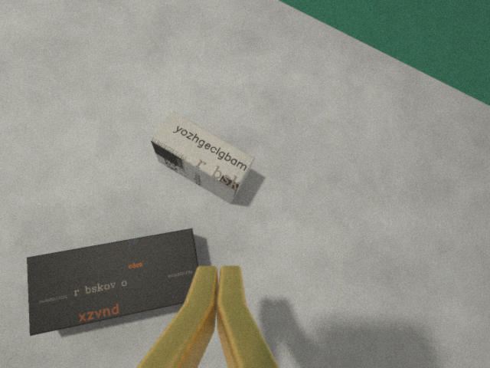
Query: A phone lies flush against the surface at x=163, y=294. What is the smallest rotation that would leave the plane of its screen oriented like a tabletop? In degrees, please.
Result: 0
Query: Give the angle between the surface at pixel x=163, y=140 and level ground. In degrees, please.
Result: 1
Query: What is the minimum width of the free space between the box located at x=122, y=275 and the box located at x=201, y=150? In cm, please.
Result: 3.8
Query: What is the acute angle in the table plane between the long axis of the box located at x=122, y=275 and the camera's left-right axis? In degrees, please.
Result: 11
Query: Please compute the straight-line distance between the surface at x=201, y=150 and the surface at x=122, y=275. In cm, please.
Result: 10.2
